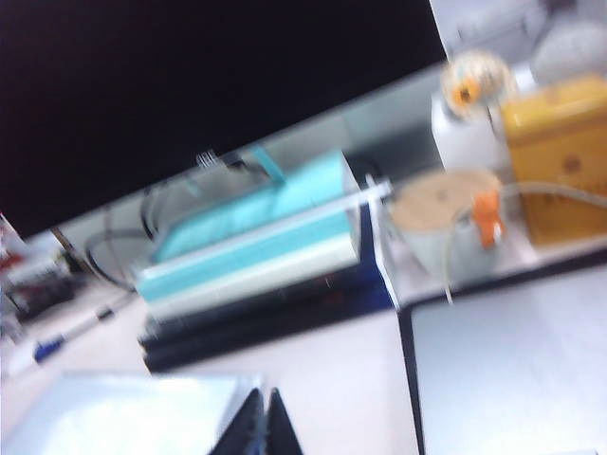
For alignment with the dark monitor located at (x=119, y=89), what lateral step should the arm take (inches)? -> 7.6 inches to the left
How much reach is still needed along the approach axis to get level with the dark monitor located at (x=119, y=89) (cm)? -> ~38.2 centimeters
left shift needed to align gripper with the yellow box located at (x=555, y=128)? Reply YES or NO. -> NO
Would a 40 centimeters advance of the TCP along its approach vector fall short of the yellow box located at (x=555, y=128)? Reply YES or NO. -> NO
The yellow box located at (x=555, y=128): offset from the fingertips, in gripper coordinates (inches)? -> 8.0 inches to the right, 1.4 inches down and 11.2 inches forward
